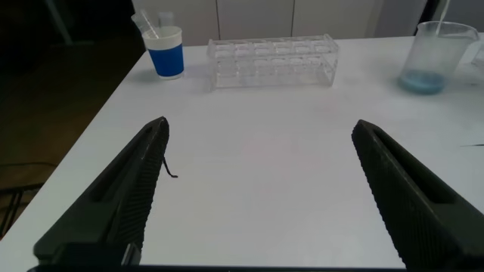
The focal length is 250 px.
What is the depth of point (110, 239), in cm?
6.4
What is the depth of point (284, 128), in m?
0.382
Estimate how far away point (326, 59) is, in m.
0.448
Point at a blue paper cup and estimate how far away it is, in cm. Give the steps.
Pixel: (163, 47)
Edge pixels: (162, 27), (164, 78)
Size in the image = √((164 - 162)² + (78 - 27)²) = 51 px
Real size ≈ 10.4 cm
Distance = focal length × real size / size in the image = 250 × 10.4 / 51 = 51.0 cm
